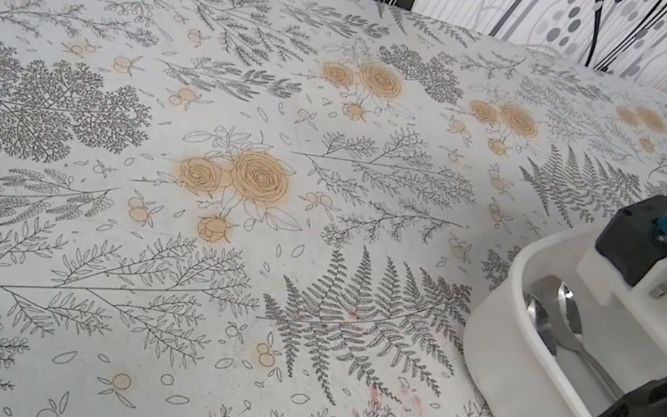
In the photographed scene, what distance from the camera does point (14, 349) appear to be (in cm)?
21.5

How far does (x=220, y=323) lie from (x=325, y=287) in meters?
0.074

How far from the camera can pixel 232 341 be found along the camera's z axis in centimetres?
26.8

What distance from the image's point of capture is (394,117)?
447mm

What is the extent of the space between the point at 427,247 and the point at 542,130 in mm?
221

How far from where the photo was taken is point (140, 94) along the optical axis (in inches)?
13.49

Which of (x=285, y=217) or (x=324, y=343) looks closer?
(x=324, y=343)

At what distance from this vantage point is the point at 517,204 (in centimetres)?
45.2

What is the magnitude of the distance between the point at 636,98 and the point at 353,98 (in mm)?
391

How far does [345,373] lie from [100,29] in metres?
0.277

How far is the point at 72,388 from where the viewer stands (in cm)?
21.6

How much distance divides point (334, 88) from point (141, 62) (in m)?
0.153

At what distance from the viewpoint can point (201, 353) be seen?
256 millimetres

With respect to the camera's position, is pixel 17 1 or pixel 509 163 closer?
pixel 17 1

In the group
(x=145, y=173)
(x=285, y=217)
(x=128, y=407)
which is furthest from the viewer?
(x=285, y=217)

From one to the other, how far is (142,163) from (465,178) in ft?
0.844

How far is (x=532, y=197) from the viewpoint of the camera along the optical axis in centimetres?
46.5

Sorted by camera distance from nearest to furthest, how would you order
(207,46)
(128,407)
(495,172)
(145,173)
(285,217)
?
1. (128,407)
2. (145,173)
3. (285,217)
4. (207,46)
5. (495,172)

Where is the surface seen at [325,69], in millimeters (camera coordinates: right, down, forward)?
(-10, -103, 446)

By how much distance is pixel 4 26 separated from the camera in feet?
1.068

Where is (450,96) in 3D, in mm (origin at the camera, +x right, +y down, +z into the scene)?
(99, -89, 501)

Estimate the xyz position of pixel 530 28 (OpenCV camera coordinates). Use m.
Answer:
(0.203, -0.173, 0.624)

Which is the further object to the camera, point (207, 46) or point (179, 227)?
point (207, 46)
